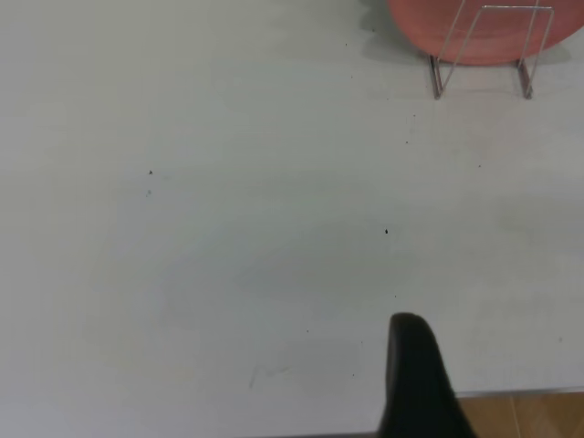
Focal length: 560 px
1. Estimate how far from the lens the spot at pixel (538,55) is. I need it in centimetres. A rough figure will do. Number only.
55
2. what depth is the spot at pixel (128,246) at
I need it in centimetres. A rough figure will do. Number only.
47
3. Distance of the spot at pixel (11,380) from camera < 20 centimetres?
No
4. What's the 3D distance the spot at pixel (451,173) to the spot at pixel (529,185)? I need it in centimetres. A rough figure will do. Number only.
7
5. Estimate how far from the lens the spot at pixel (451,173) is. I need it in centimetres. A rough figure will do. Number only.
50
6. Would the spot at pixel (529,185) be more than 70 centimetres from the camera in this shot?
No
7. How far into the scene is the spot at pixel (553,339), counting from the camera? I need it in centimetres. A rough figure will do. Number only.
43
